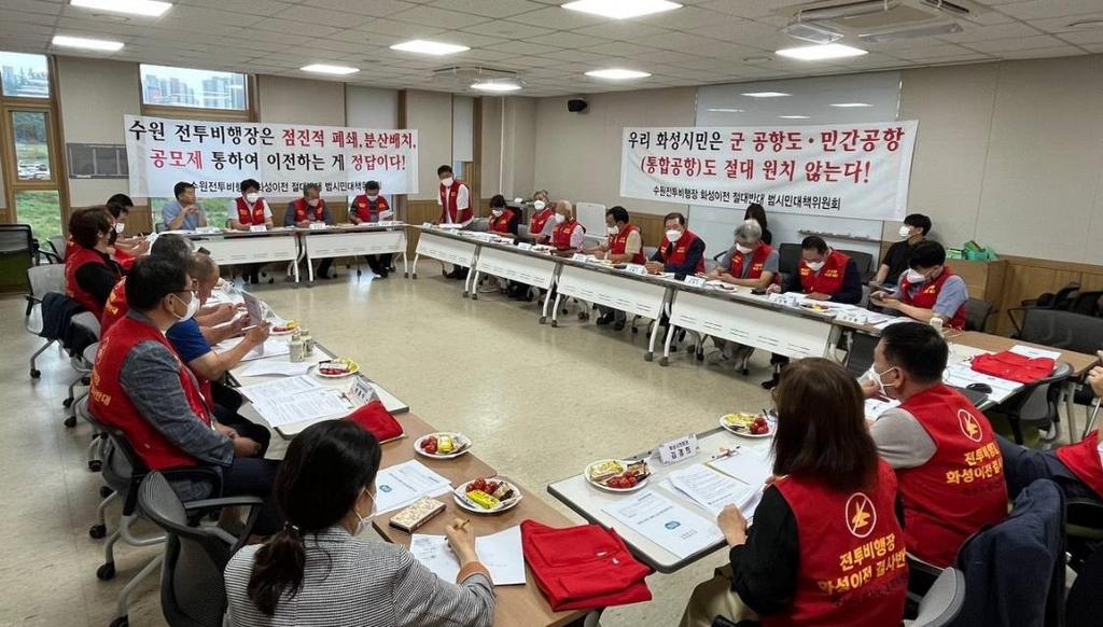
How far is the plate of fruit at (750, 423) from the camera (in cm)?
247.1
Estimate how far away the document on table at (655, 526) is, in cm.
184.1
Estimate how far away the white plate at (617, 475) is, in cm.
202.9
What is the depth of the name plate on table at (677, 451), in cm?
222.8
